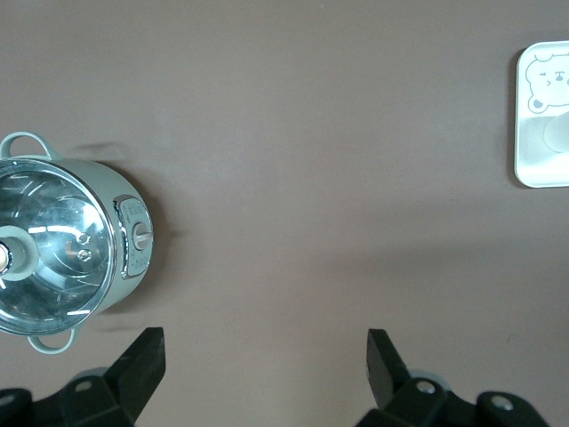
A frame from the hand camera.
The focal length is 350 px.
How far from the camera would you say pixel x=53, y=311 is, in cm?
It's roughly 49.5 cm from the lens.
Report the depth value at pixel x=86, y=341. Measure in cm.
Looks like 61.1 cm.
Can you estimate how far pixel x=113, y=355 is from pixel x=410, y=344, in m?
roughly 0.523 m
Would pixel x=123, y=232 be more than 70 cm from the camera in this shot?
No.
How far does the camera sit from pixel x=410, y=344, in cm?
Roughly 58.8 cm.
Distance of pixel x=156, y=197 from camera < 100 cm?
Yes.
